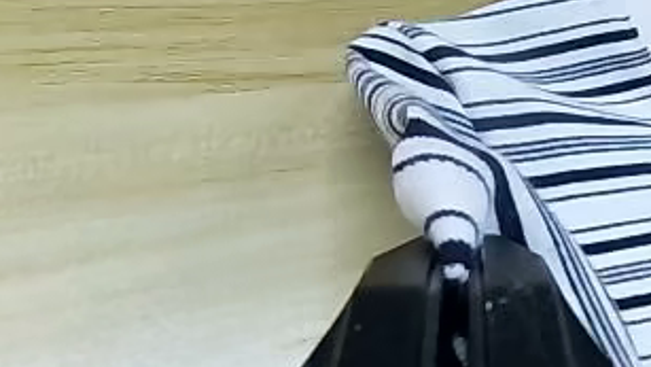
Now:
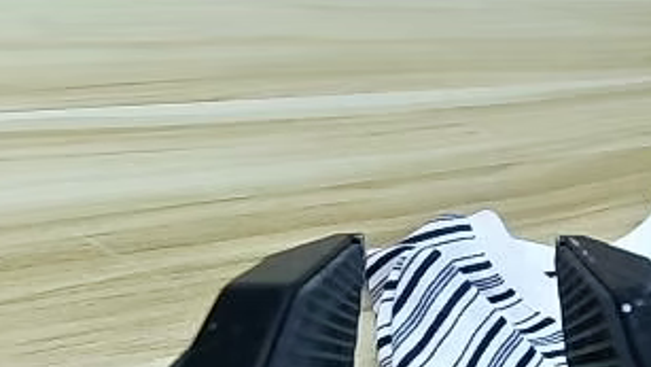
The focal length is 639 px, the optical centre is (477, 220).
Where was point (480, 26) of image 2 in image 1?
out of view
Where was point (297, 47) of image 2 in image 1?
out of view
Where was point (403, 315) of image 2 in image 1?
[524, 75]
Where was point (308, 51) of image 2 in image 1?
out of view
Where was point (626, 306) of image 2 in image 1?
on the gripper
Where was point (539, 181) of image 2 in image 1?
out of view
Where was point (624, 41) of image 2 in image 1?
out of view
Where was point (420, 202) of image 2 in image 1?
out of view
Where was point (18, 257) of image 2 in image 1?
out of view
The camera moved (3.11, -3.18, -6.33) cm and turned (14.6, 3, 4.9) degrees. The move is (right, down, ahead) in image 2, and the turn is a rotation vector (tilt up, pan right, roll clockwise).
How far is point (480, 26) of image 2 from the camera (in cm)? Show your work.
Same point in image 1: out of view, so can't triangulate
Depth ~ 47.1 cm
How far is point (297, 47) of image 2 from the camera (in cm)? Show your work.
Same point in image 1: out of view, so can't triangulate
Depth ~ 38.9 cm
